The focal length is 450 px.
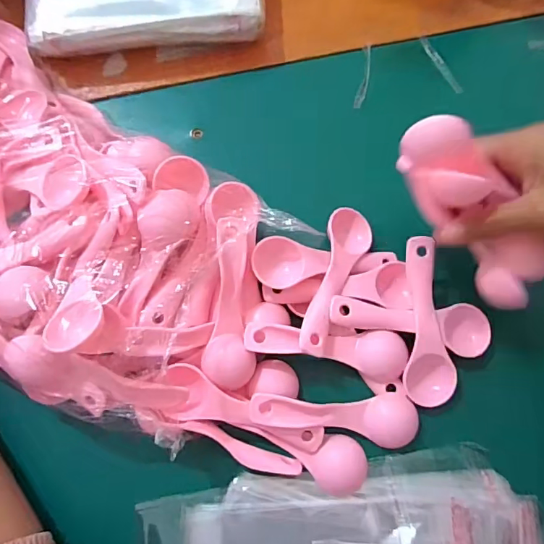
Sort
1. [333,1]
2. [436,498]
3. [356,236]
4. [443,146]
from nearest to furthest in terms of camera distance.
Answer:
[443,146]
[436,498]
[356,236]
[333,1]

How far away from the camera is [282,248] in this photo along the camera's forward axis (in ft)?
1.03

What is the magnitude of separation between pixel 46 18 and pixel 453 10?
1.108 ft

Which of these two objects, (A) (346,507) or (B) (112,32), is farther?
(B) (112,32)

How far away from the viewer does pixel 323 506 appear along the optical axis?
0.29 m

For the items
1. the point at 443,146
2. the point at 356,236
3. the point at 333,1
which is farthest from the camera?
the point at 333,1

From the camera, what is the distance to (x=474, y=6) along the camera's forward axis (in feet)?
1.29

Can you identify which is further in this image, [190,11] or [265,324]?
[190,11]

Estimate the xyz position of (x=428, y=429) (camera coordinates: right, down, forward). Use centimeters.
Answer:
(10.6, 10.7, 30.6)

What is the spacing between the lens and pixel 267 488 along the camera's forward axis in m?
0.30

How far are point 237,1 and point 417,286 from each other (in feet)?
0.86

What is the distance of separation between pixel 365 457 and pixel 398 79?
31.9cm

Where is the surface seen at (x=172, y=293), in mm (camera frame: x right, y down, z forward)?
(-66, 14, 301)

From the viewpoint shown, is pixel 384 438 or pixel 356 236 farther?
pixel 356 236

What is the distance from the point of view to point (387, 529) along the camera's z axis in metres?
0.28

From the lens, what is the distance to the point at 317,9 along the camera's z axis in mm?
399

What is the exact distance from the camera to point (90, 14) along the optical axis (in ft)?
1.18

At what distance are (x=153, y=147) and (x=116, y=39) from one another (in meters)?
0.13

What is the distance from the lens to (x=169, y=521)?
0.29 meters

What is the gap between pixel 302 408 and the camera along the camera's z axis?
0.30 metres

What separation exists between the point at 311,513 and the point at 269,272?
15.8cm

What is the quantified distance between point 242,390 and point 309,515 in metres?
0.09

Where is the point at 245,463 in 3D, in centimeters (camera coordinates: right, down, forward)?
(-1.7, 12.3, 29.1)
